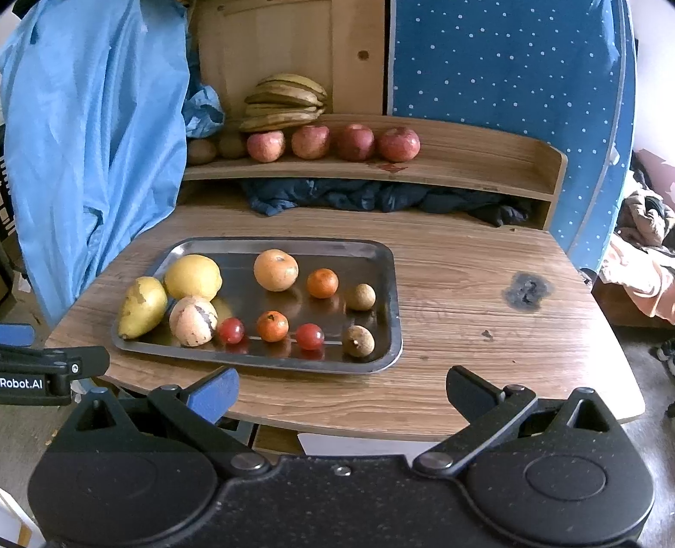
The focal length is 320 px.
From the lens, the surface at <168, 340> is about 28.4 centimetres away.
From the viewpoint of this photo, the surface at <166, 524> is 3.3 centimetres away.
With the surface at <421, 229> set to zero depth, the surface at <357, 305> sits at -14.6 centimetres.
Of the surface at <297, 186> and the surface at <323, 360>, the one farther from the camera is the surface at <297, 186>.
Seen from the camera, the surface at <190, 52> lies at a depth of 46.5 centimetres.
